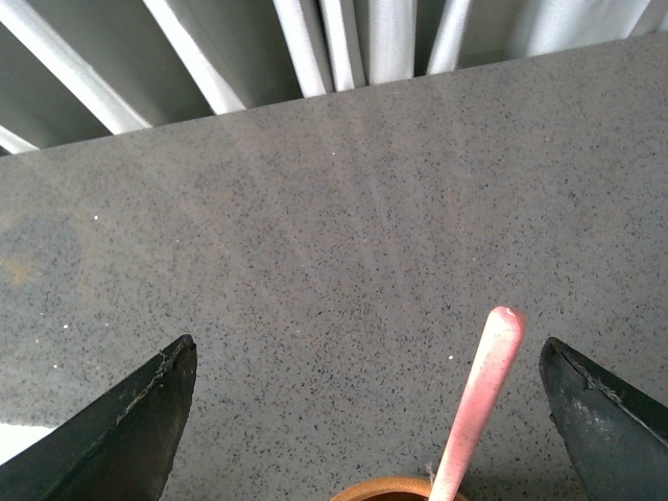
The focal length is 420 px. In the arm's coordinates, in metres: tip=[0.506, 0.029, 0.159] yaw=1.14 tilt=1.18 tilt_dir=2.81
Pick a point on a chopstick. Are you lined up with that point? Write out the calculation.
Chopstick: at (476, 402)
Spot straight below the gripper: (416, 477)
Offset right in the picture ≈ 0.023 m
Offset up in the picture ≈ -0.012 m (measured parallel to the ground, though from here the point appears above the landing spot)
Picture right, in the arm's axes = (cos(yaw), sin(yaw)) = (cos(1.14), sin(1.14)) = (0.418, 0.909)
Picture up, in the arm's axes = (-sin(yaw), cos(yaw)) = (-0.909, 0.418)
Move = offset right × picture right + offset up × picture up = 0.023 × (0.418, 0.909) + (-0.012) × (-0.909, 0.418) = (0.021, 0.016) m
Target = tip + move = (0.506, 0.029) + (0.021, 0.016) = (0.527, 0.045) m
Length of the move = √(0.021² + 0.016²) = 0.026 m
Lined up (within 0.02 m)? 0.026 ≥ 0.02, so no
